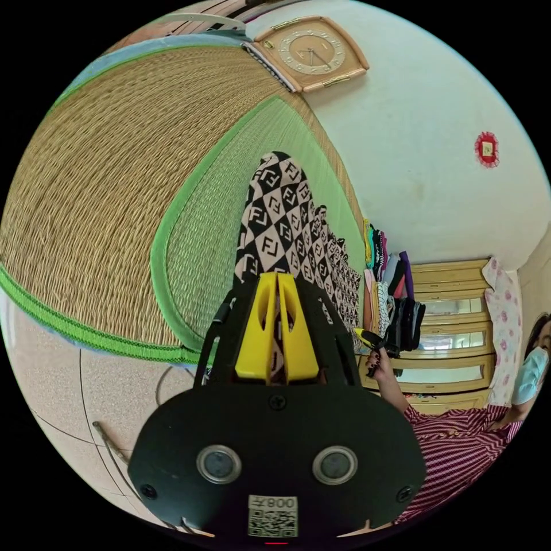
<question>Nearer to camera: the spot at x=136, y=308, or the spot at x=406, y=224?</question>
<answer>the spot at x=136, y=308</answer>
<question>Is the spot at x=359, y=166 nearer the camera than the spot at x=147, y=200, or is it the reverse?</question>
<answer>the spot at x=147, y=200</answer>
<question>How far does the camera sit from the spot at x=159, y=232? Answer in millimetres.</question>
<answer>about 128 millimeters</answer>
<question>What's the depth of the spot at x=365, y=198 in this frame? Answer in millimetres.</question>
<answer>about 1030 millimeters</answer>
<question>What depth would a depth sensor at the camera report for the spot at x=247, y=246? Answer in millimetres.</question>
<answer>about 194 millimeters</answer>
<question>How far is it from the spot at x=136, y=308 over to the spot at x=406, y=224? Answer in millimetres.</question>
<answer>about 1668 millimeters</answer>
